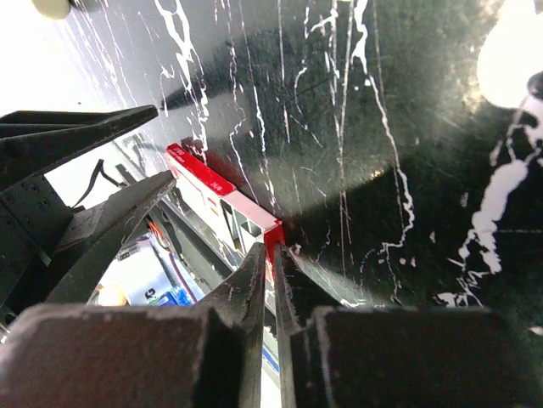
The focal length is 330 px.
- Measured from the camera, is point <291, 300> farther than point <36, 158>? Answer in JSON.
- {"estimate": false}
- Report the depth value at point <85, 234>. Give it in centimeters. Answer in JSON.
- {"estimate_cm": 18.6}
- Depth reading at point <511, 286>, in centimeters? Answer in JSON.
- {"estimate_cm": 6.7}
